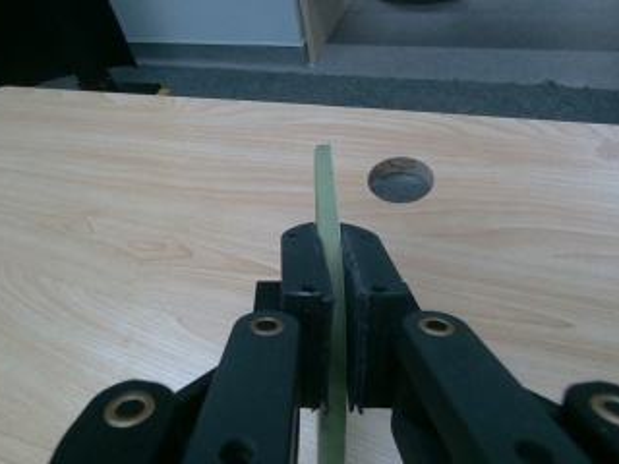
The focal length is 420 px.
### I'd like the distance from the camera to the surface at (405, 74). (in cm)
137.6 cm, roughly.

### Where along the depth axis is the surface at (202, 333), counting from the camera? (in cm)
Looks like 27.0 cm.

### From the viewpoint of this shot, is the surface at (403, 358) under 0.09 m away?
yes

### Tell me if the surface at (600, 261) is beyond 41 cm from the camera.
no

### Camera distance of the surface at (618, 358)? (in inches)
It's about 8.9 in away.

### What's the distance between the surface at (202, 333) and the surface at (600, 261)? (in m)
It comes to 0.251 m.

